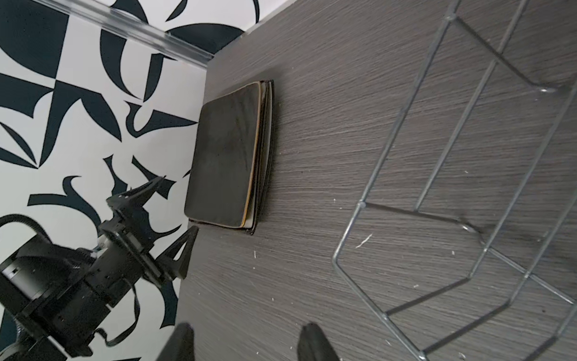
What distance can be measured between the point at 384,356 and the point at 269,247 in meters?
0.19

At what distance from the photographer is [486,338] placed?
0.26 meters

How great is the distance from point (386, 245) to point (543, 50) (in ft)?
0.63

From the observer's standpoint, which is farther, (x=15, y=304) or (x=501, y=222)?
(x=15, y=304)

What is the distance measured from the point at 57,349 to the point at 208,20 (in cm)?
56.8

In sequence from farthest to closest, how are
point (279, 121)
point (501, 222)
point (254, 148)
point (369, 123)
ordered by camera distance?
point (279, 121) → point (254, 148) → point (369, 123) → point (501, 222)

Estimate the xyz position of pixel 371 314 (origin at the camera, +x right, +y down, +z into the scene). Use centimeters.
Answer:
(7.8, 12.1, 33.1)

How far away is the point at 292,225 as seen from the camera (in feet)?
1.41

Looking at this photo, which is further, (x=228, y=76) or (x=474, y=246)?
(x=228, y=76)

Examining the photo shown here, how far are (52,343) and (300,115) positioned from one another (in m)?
0.39

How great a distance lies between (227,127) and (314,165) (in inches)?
7.14

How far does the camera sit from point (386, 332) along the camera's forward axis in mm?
317

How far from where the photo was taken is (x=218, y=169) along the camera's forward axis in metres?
0.52

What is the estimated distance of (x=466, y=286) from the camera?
0.28 m

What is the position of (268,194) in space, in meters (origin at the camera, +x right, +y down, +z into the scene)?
(-0.034, 0.019, 0.477)

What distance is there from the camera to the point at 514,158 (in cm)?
26.4

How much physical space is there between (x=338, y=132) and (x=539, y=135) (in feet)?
0.61

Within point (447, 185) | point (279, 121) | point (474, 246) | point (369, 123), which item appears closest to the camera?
point (474, 246)

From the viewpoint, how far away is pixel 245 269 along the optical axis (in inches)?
19.36

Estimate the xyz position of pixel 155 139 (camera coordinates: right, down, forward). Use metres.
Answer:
(-0.305, -0.088, 0.679)

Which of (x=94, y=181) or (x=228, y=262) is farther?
(x=94, y=181)

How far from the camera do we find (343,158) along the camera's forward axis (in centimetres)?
38.2

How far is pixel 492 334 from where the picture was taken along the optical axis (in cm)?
26.1
